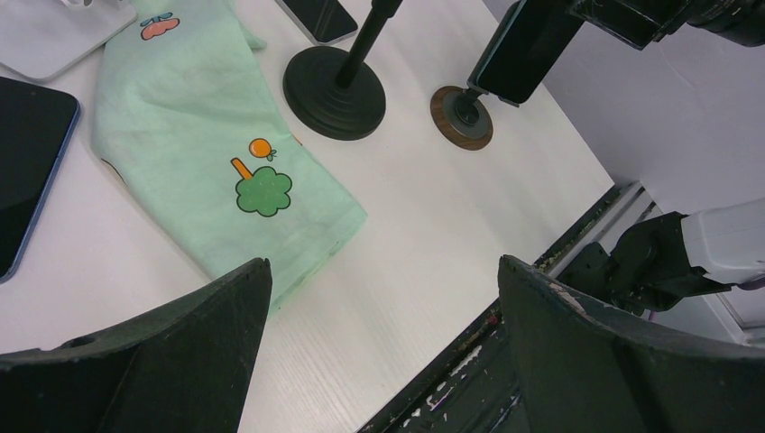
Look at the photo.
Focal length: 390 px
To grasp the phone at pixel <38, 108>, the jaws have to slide left.
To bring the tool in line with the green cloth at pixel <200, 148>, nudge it left.
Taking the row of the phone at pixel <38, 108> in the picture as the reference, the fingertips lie below it.
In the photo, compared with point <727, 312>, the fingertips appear higher.
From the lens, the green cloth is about 0.322m away.
